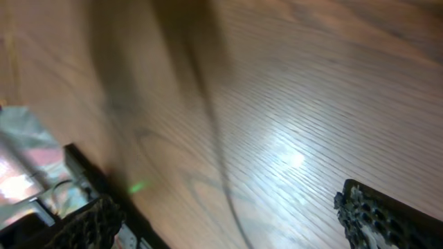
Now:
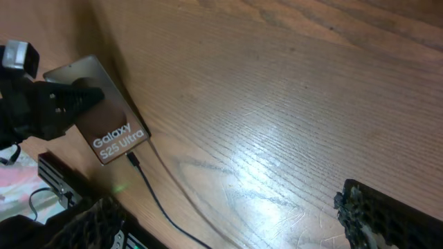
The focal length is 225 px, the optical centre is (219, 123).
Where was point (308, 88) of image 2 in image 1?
[351, 115]
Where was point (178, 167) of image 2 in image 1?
[189, 182]
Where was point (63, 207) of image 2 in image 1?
[83, 201]
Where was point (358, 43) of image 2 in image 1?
[438, 59]
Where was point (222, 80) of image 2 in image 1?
[239, 93]
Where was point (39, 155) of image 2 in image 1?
[65, 146]
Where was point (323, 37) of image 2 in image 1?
[381, 47]
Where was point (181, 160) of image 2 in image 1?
[193, 176]
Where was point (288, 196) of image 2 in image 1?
[313, 240]
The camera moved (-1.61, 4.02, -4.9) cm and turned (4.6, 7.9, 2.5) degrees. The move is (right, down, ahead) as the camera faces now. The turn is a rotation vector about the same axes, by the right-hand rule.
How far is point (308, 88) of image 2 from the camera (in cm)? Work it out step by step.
Same point in image 1: (351, 115)
Lens distortion: small
Without the rotation = (351, 115) rotated by (-4.6, -7.9, -2.5) degrees = (312, 128)
Shift in y = 128 - 88 = 40 px
Pixels from centre = 128 - 123 = 5 px
Depth = (focal length · move down - pixels from centre · move ahead) / shift = (225 · 4.02 - 5 · (-4.9)) / 40 = (904.5 - (-24.5)) / 40 = 929 / 40 = 23.2 cm
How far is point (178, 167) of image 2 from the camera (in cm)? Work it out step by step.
Same point in image 1: (189, 182)
Lens distortion: small
Without the rotation = (189, 182) rotated by (-4.6, -7.9, -2.5) degrees = (159, 206)
Shift in y = 206 - 167 = 39 px
Pixels from centre = 206 - 123 = 83 px
Depth = (focal length · move down - pixels from centre · move ahead) / shift = (225 · 4.02 - 83 · (-4.9)) / 39 = (904.5 - (-406.7)) / 39 = 1311.2 / 39 = 33.6 cm
